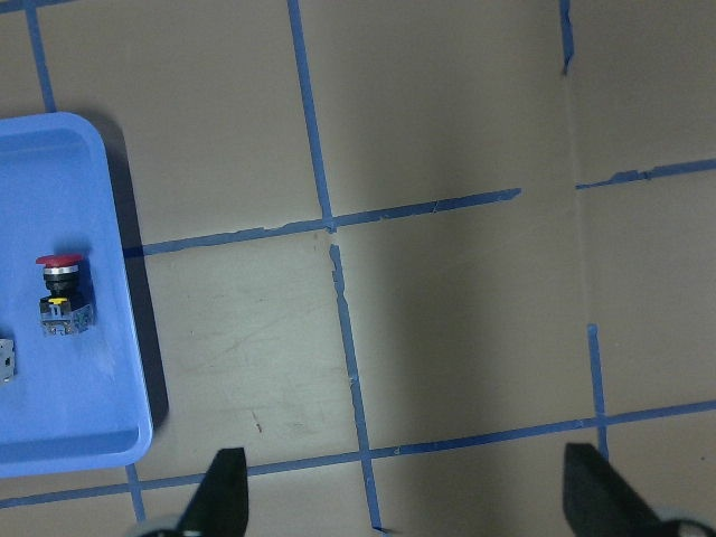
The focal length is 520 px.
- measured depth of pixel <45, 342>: 0.512 m
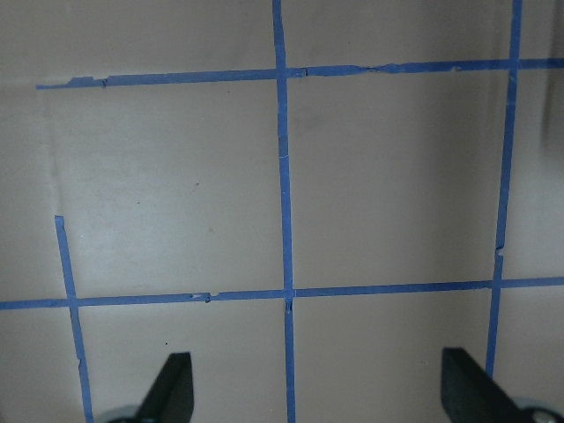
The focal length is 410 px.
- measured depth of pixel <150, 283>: 0.462 m
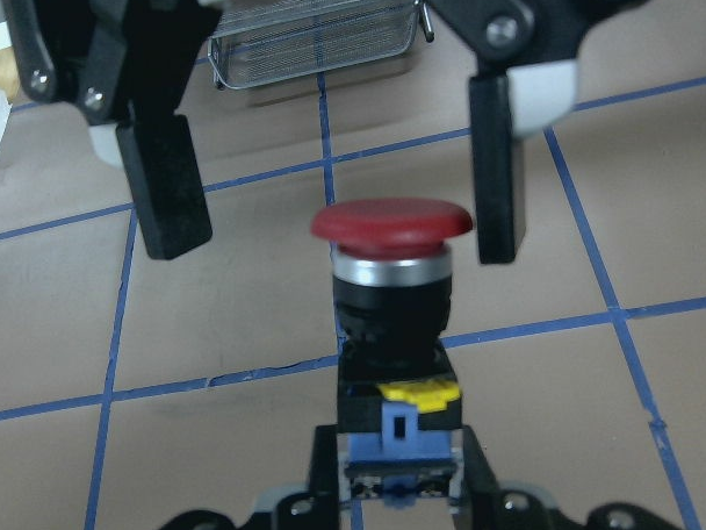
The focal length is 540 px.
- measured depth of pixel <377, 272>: 0.119 m
